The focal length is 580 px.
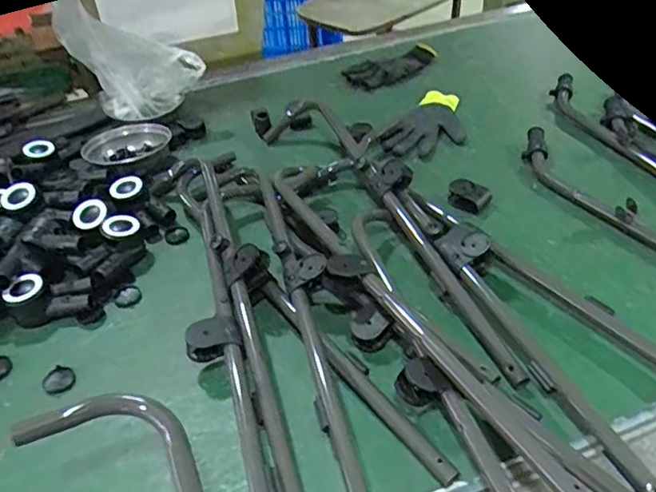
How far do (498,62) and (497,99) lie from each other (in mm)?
180

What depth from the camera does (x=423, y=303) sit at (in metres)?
0.753

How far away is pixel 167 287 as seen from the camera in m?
0.776

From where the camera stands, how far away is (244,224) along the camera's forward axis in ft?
2.942

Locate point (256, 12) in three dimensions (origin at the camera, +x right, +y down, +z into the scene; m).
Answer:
(-0.171, -0.554, 1.371)

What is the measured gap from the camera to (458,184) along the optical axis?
2.872 ft

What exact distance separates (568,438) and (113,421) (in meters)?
0.474

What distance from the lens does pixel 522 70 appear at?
4.036 ft

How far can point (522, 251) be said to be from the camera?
0.792 meters

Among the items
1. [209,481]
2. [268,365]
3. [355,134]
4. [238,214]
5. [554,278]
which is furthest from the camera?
[355,134]

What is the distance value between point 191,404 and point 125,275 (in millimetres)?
230

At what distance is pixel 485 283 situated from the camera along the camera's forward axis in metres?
0.731

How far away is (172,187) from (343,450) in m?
0.553

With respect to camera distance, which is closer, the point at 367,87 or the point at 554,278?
the point at 554,278

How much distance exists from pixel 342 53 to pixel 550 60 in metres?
0.465

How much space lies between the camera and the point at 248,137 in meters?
1.112

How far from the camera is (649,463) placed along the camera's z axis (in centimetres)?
53.4

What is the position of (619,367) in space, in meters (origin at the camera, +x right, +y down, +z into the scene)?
(0.331, 0.137, 0.656)

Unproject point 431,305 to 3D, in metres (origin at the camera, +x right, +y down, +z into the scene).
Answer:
(0.133, 0.077, 0.746)

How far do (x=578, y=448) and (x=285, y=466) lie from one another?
28.7 centimetres

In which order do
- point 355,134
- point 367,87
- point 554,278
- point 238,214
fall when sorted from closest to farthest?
point 554,278 < point 238,214 < point 355,134 < point 367,87

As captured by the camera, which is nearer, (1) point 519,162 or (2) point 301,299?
(2) point 301,299

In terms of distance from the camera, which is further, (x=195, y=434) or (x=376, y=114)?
(x=376, y=114)
